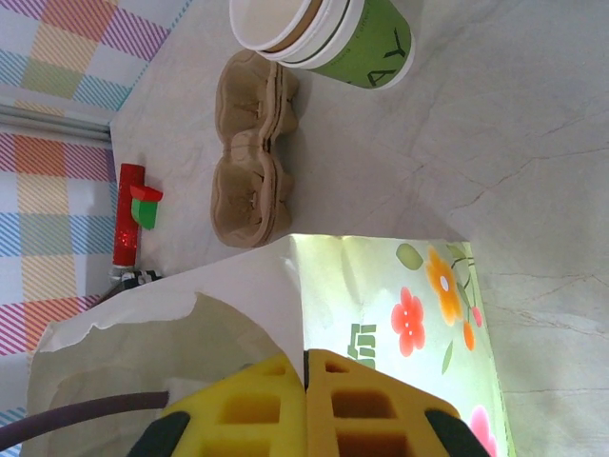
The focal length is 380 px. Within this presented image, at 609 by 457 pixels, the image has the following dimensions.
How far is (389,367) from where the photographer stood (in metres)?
0.134

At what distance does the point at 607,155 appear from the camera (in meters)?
0.234

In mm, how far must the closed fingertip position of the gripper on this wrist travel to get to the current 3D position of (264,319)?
18

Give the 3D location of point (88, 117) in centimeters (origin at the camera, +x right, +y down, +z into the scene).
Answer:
(-47.4, -25.1, 82.9)

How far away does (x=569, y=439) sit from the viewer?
0.245 metres

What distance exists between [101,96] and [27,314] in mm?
452

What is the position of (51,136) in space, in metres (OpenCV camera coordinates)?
(-0.543, -0.204, 0.810)

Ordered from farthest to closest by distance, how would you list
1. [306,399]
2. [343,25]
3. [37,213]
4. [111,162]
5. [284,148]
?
[111,162] > [37,213] > [284,148] > [343,25] > [306,399]

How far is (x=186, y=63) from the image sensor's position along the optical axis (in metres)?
0.600

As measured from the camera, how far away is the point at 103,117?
0.840m

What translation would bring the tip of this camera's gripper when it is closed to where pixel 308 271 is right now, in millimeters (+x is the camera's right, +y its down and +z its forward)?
(1, -23, 17)

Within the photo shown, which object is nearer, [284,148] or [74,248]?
[284,148]

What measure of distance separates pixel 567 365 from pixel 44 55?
33.40 inches

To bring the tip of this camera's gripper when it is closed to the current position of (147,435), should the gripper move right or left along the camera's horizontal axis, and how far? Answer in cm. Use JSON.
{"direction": "left", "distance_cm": 2.5}

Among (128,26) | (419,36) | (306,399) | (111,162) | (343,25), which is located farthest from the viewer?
(111,162)

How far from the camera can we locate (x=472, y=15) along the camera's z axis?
0.955 feet

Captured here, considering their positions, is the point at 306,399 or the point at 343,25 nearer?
the point at 306,399

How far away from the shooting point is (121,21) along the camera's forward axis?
0.623 m

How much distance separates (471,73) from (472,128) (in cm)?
4.3

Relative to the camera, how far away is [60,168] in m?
0.800

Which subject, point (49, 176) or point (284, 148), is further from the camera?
point (49, 176)

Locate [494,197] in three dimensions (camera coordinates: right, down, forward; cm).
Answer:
(14.6, -2.4, 27.9)

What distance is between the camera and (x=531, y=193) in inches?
10.33

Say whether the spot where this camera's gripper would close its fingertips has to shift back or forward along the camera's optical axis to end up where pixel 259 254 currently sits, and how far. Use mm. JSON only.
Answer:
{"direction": "forward", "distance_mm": 21}

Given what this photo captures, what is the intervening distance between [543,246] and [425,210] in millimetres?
90

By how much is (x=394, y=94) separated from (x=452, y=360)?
9.62 inches

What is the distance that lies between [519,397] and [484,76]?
0.239m
